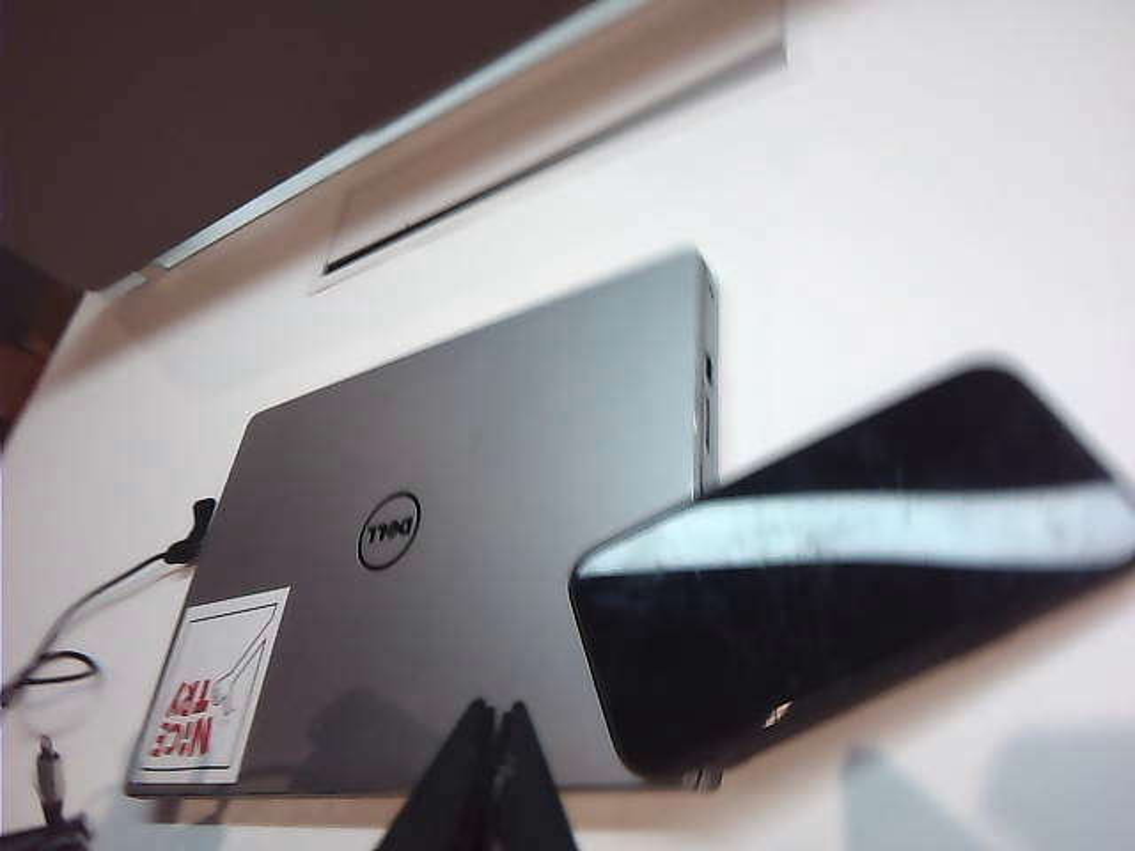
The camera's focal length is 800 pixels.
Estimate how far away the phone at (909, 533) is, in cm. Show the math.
True span ≈ 16.5 cm
Opposite edges: (597, 687), (1084, 448)
Span in pixels = √((1084 − 597)² + (687 − 448)²) = 542 px
Depth = focal length × true span / span in pixels = 800 × 16.5 / 542 = 24.4 cm
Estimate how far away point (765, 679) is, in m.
0.240
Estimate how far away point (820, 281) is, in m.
0.336
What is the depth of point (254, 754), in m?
0.360
